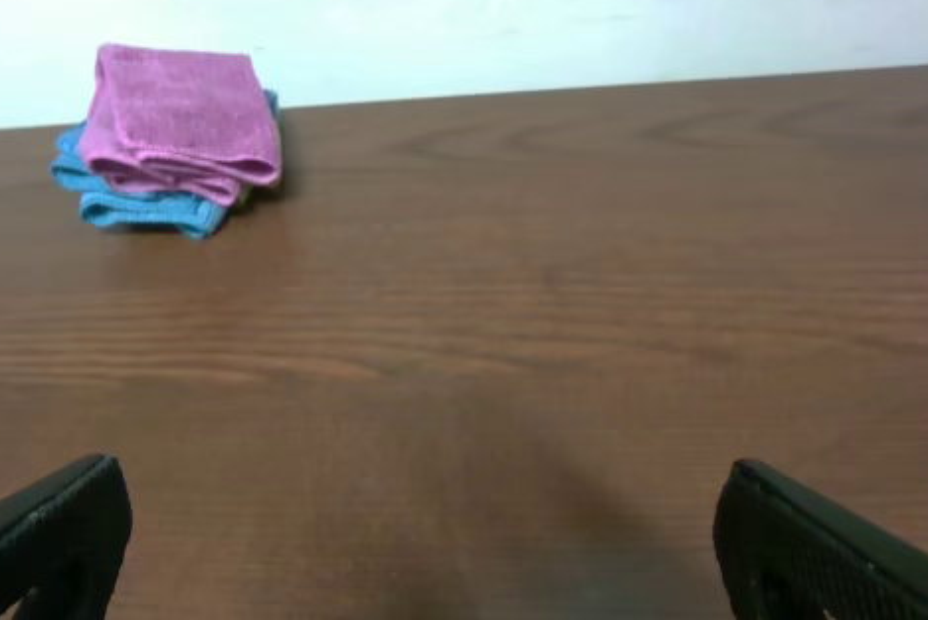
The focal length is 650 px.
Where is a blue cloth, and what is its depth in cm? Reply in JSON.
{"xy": [109, 206], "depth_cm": 43.3}
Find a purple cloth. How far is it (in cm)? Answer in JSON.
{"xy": [181, 133], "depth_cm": 41.9}
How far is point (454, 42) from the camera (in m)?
0.608
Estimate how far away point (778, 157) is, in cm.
47.3
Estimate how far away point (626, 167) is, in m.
0.479
